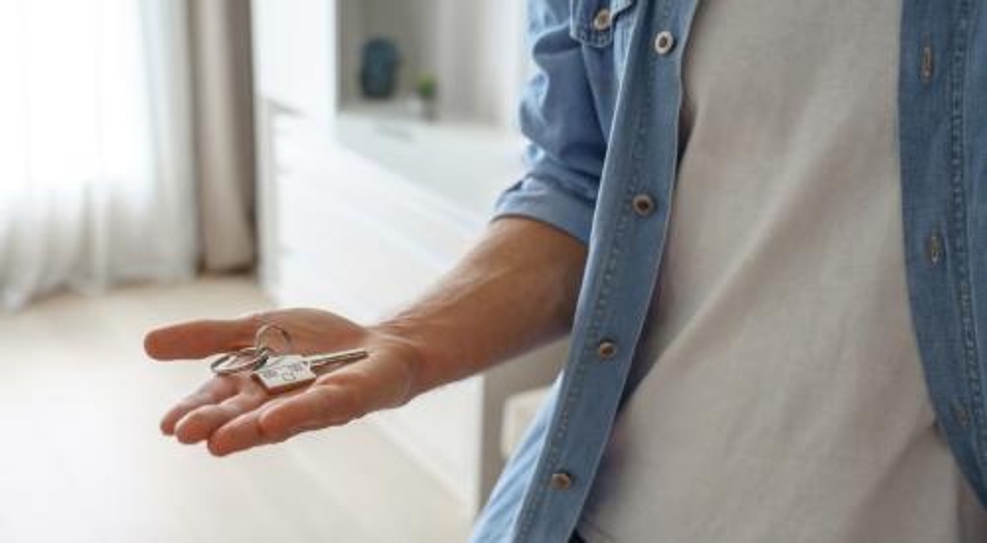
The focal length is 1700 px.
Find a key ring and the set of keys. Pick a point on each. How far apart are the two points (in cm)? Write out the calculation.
Key ring: pixel (251, 354), depth ≈ 104.7 cm
Set of keys: pixel (281, 364), depth ≈ 103.8 cm
Gap in the image plane ≈ 2.0 cm
Depth gap = 104.7 - 103.8 = 0.9 cm
Straight-line distance = √(gap in the image plane² + depth gap²) = √(2.0² + 0.9²) = 2.2 cm
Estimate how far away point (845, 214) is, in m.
0.97
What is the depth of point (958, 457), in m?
0.97
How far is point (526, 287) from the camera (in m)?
1.12
